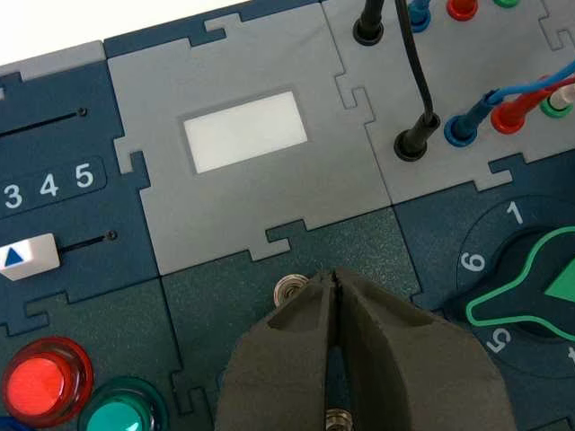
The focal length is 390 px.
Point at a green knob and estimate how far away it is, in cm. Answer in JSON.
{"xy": [573, 287], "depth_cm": 13.7}
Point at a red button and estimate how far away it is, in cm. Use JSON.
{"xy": [43, 382], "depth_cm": 14.0}
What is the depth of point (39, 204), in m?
0.159
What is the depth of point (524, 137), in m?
0.167
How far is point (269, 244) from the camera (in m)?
0.158
